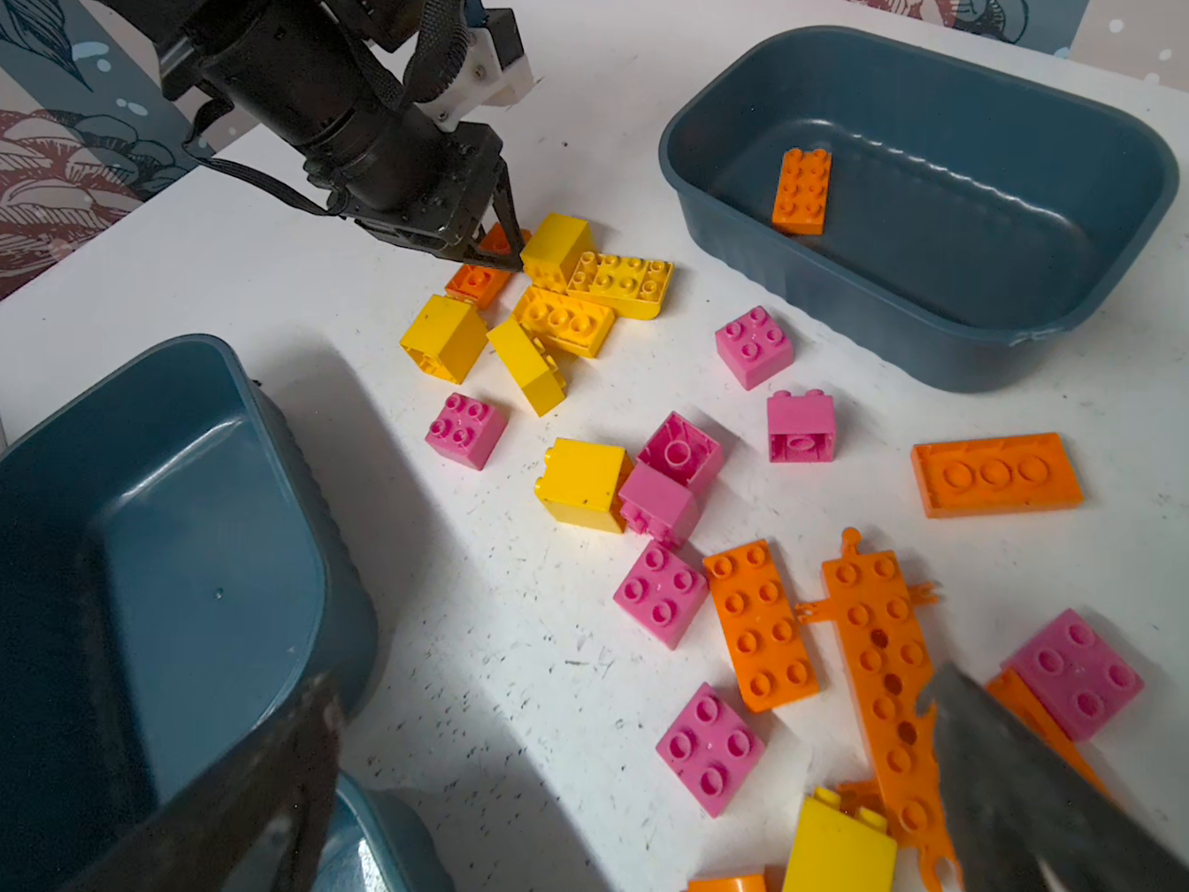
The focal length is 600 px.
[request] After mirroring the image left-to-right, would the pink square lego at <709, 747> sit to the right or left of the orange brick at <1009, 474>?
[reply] right
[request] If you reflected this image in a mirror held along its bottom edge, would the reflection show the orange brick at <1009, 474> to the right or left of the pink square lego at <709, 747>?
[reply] right
